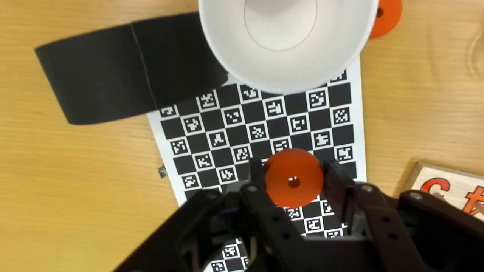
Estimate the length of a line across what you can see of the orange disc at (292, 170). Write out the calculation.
True span ≈ 3.5 cm
Opposite edges: (290, 148), (297, 206)
Span in the image = √((297 - 290)² + (206 - 148)²) = 58 px
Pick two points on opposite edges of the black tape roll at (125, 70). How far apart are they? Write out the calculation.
True span ≈ 4.7 cm
Opposite edges: (122, 25), (143, 112)
Span in the image = √((143 - 122)² + (112 - 25)²) = 89 px
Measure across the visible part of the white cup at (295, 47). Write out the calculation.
True span ≈ 7.7 cm
Opposite edges: (210, 47), (363, 47)
Span in the image = 363 - 210 = 153 px
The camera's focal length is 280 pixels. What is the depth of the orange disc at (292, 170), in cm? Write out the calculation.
Depth = focal length × true span / span in the image = 280 × 3.5 / 58 = 16.9 cm
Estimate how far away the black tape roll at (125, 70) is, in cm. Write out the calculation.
Depth = focal length × true span / span in the image = 280 × 4.7 / 89 = 14.8 cm
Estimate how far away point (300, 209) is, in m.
0.300
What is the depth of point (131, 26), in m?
0.143
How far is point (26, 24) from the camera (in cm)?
25.9
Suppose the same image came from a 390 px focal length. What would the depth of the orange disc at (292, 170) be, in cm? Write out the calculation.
Depth = focal length × true span / span in the image = 390 × 3.5 / 58 = 23.5 cm
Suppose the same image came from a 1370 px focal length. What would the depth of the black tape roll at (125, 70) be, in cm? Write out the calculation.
Depth = focal length × true span / span in the image = 1370 × 4.7 / 89 = 72.3 cm
